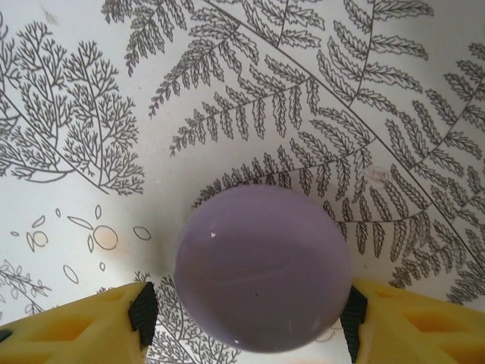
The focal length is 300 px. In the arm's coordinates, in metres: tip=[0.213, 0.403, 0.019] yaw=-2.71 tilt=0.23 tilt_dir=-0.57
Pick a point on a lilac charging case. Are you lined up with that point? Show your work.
Lilac charging case: pixel (261, 269)
Going straight down, the gripper lands at: (248, 294)
Error right in the image ≈ 0.006 m
Error up in the image ≈ 0.018 m
Image right, in the arm's axes = (cos(yaw), sin(yaw)) = (cos(-2.71), sin(-2.71)) = (-0.908, -0.418)
Image up, in the arm's axes = (-sin(yaw), cos(yaw)) = (0.418, -0.908)
Move = error right * image right + error up * image up = 0.006 * (-0.908, -0.418) + 0.018 * (0.418, -0.908) = (0.002, -0.019) m
Target = tip + move = (0.213, 0.403) + (0.002, -0.019) = (0.215, 0.384) m
Distance to move = sqrt(0.002^2 + (-0.019)^2) = 0.019 m
Lined up (within 0.02 m)? 0.019 < 0.02, so yes
